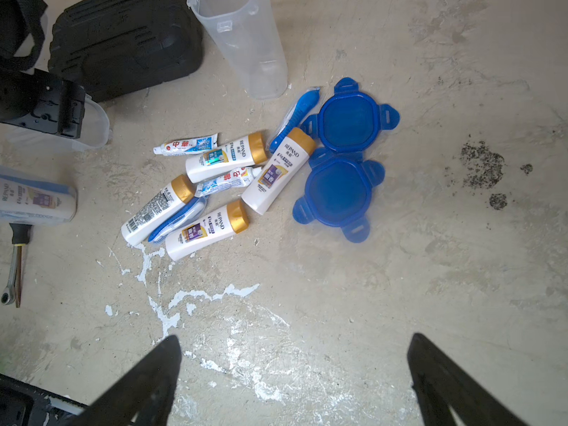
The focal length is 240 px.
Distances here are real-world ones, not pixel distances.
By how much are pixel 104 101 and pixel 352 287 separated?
522 mm

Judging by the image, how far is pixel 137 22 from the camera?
1.201 feet

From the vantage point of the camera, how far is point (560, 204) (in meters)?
0.257

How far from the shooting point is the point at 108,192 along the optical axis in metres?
0.417

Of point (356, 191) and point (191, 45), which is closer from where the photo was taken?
point (356, 191)

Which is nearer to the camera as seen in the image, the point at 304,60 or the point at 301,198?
the point at 301,198

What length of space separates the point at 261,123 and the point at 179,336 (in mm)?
311

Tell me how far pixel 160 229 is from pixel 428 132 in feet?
1.287

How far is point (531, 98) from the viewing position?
0.921 ft

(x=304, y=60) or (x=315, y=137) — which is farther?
(x=304, y=60)

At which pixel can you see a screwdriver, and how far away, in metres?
(16,265), 0.434 metres

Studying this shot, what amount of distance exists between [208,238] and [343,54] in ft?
1.035

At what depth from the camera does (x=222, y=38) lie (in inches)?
10.14

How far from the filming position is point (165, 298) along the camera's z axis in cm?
35.8

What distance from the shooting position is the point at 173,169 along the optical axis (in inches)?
15.41

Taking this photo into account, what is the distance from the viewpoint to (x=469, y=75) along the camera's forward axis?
303mm

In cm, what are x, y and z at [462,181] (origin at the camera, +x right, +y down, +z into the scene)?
(21.8, -3.5, 28.5)

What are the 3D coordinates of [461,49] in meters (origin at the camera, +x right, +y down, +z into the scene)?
(0.237, -0.204, 0.311)
